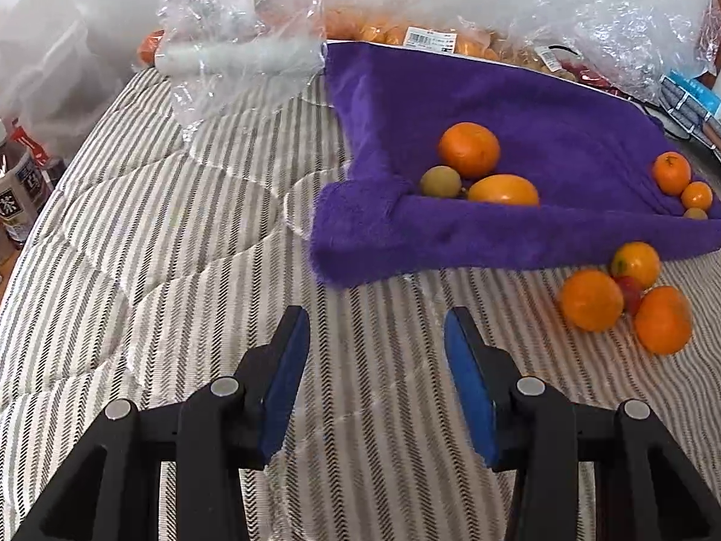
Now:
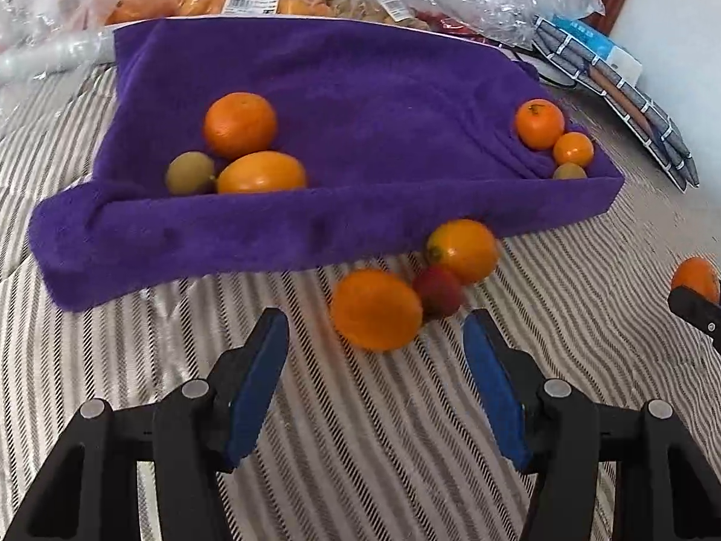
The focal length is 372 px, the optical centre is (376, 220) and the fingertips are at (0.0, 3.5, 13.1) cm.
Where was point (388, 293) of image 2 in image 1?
[605, 288]
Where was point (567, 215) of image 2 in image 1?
[695, 249]
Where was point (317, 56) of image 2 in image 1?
[494, 98]
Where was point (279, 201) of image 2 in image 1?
[533, 212]
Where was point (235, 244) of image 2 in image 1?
[489, 244]
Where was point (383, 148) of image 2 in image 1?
[565, 181]
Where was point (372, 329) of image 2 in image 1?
[593, 315]
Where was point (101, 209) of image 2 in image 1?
[399, 201]
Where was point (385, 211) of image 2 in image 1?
[582, 230]
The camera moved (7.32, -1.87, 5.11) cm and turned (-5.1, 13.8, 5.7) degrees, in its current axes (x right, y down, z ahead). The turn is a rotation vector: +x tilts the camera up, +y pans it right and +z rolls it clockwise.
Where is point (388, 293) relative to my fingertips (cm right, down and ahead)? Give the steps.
Same point in image 1: (605, 288)
Lens distortion: too large to triangulate
Depth ~ 13.8 cm
Right of the camera = (x - centre x) * depth / focal length = (388 - 376) * 13.8 / 372 = 0.4 cm
Down from the camera = (y - centre y) * depth / focal length = (293 - 220) * 13.8 / 372 = 2.7 cm
From the fingertips = (right, down, depth) - fingertips = (0.4, 2.7, 13.8) - (0.0, 3.5, 13.1) = (0.4, -0.8, 0.7) cm
Would the fingertips close on that exact spot? maybe
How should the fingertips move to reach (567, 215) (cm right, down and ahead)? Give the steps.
Same point in image 1: (695, 249)
Lens distortion: large, but it has little effect on this depth
Without the rotation = (695, 249) rotated by (5.1, -13.8, -5.7) degrees = (564, 191)
Parallax in y = 191 - 215 = -24 px
Pixels from centre = 191 - 220 = -29 px
Depth = (focal length * move down - pixels from centre * move ahead) / parallax = (372 * (-1.87) - (-29) * 5.11) / (-24) = (-695.64 - (-148.19)) / (-24) = -547.45 / (-24) = 22.8 cm
Right of the camera ~ 12.9 cm
Down from the camera ~ -0.3 cm
From the fingertips = (right, down, depth) - fingertips = (12.9, -0.3, 22.8) - (0.0, 3.5, 13.1) = (12.9, -3.8, 9.7) cm
Would the fingertips close on that exact spot? no
